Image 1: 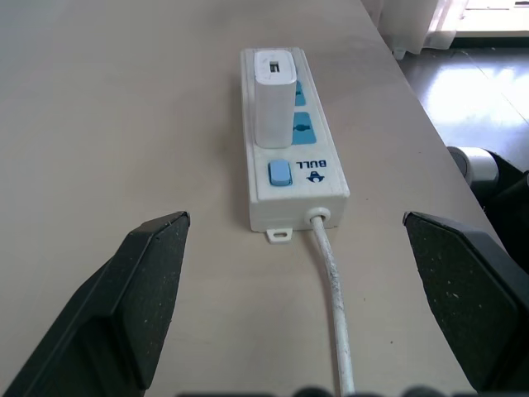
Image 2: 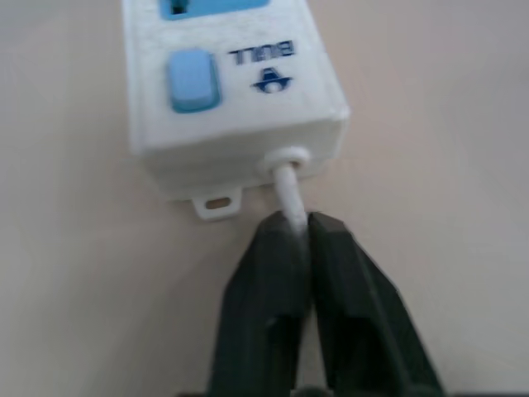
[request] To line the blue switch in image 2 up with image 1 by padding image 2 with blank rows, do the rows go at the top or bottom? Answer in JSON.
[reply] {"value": "top"}
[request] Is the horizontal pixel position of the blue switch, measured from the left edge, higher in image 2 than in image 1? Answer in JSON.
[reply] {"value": "no"}
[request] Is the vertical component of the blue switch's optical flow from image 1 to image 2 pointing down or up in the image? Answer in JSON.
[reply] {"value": "up"}
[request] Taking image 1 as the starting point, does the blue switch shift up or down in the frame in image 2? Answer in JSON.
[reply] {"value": "up"}
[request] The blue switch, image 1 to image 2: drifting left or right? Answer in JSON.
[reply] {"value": "left"}
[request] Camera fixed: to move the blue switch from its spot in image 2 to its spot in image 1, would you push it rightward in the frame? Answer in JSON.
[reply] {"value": "yes"}
